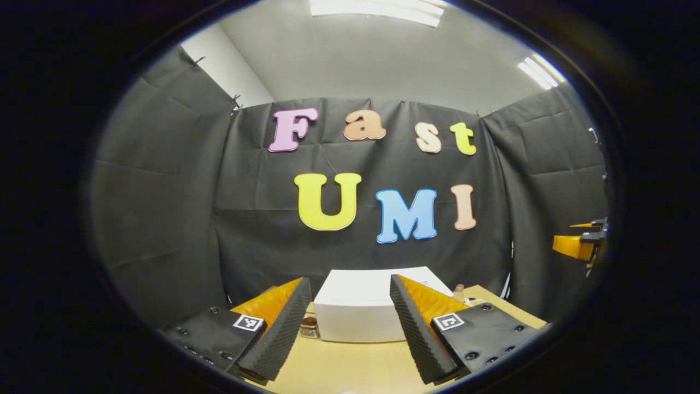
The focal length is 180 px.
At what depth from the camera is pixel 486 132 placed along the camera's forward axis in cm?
98.8

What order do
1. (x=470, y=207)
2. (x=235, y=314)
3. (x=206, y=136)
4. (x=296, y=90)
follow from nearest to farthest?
(x=235, y=314), (x=206, y=136), (x=470, y=207), (x=296, y=90)

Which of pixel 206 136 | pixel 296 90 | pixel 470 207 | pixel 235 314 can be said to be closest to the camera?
pixel 235 314

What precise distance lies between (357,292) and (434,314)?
501mm

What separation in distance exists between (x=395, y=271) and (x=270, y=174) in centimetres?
84.0

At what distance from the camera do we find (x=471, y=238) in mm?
891

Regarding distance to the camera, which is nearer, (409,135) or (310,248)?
(310,248)

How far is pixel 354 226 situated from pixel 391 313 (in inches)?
21.63

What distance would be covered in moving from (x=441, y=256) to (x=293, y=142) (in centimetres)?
117.8

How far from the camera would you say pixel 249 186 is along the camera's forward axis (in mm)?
848

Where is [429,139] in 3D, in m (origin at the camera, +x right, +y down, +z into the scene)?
(0.528, -0.458, 1.009)

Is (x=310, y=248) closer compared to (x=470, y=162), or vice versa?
(x=310, y=248)

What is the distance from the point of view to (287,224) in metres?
0.85

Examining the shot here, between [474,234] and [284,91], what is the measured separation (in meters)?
3.00

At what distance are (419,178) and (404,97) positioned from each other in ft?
6.03

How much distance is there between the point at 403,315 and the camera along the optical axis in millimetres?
91

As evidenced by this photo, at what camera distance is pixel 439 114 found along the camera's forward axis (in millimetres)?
1070

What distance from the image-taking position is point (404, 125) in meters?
1.02

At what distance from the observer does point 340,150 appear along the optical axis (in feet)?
3.18

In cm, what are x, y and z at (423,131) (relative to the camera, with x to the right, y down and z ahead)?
(49.5, -52.3, 101.8)

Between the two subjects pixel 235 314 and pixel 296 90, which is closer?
pixel 235 314

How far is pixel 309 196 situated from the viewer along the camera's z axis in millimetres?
889

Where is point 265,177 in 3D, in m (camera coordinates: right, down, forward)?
(-0.464, -0.142, 0.883)
